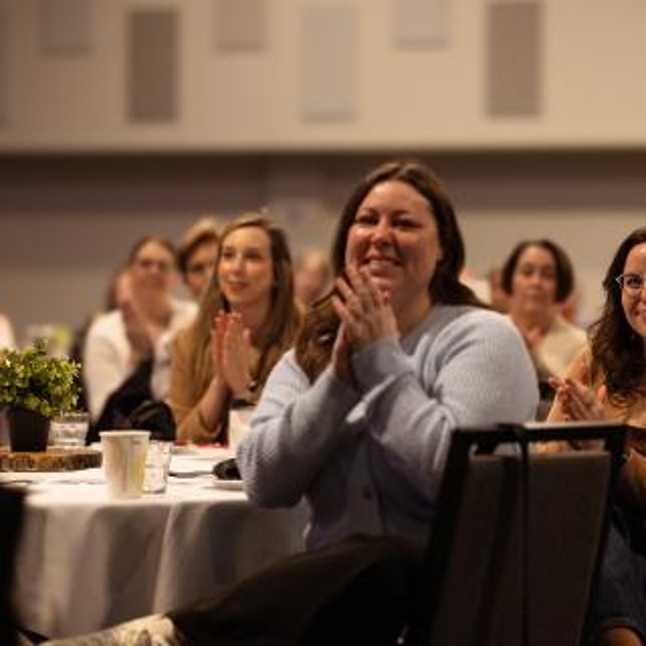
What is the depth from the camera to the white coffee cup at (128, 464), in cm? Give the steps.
Edge pixels: (125, 430), (125, 498)
True size parallel to the image plane ≈ 15.1 cm
Size in the image = 498 - 430 = 68 px
Focal length ≈ 2740 px
Depth = focal length * true size / size in the image = 2740 * 15.1 / 68 = 608.4 cm
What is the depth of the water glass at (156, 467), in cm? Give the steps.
Edge pixels: (159, 440), (153, 494)
True size parallel to the image plane ≈ 12.2 cm
Size in the image = sqrt((159 - 153)^2 + (494 - 440)^2) = 54 px
Depth = focal length * true size / size in the image = 2740 * 12.2 / 54 = 619.0 cm
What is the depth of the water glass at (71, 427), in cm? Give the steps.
Edge pixels: (49, 429), (88, 429)
True size parallel to the image plane ≈ 10.1 cm
Size in the image = 88 - 49 = 39 px
Depth = focal length * true size / size in the image = 2740 * 10.1 / 39 = 709.6 cm
